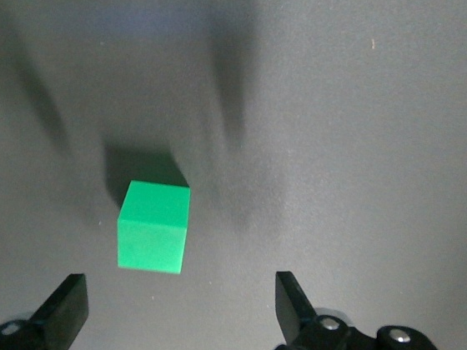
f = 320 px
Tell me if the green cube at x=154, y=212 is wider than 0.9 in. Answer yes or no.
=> yes
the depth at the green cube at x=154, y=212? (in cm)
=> 16.7 cm
